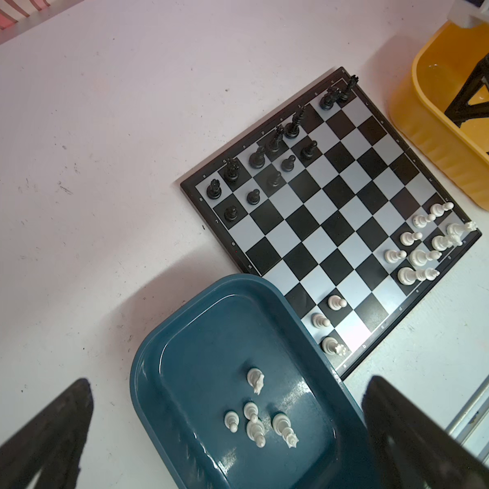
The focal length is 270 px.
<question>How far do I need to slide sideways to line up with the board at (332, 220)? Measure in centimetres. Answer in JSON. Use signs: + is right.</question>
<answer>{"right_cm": 13.7}</answer>
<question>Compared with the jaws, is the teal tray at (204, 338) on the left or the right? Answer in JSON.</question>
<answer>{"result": "left"}</answer>
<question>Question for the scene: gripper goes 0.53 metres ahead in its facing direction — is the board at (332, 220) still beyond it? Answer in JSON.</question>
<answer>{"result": false}</answer>
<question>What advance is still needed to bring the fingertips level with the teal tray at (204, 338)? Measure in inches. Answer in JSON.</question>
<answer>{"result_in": 6.8}</answer>
